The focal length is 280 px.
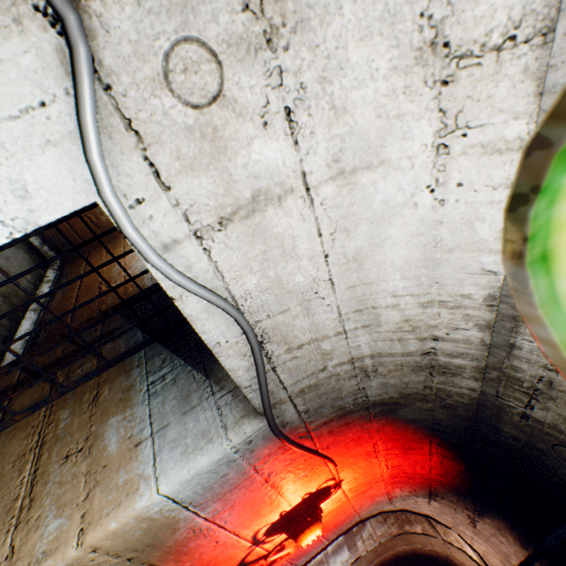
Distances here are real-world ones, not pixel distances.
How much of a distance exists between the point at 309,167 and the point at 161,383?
1.50m

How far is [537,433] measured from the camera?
1.14 meters

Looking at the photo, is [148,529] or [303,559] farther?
[303,559]

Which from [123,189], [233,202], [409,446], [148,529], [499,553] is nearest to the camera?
[123,189]

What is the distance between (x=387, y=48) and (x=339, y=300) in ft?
2.24

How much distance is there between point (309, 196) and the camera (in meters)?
0.76

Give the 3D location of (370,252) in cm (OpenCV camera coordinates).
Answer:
(27, -9, 87)

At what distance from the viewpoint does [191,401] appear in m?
1.49

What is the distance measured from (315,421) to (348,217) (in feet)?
3.59

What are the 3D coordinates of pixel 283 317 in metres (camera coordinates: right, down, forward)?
(0.00, 0.12, 1.00)

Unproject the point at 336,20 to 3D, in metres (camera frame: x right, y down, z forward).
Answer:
(0.10, -0.50, 0.54)

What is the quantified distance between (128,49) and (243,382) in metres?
1.02

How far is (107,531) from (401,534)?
412 centimetres

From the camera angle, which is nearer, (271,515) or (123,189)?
(123,189)

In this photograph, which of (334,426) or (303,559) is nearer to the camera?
(334,426)

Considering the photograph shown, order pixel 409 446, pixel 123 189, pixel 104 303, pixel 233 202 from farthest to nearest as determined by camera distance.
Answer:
pixel 104 303, pixel 409 446, pixel 233 202, pixel 123 189

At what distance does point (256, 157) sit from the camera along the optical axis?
27.1 inches

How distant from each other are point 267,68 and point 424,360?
3.76ft

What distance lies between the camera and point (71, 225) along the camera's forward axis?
480 cm

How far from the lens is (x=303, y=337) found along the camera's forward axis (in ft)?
3.55

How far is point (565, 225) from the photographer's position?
0.28m

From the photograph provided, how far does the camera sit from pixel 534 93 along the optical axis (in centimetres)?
53

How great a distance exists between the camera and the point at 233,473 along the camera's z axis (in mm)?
1375
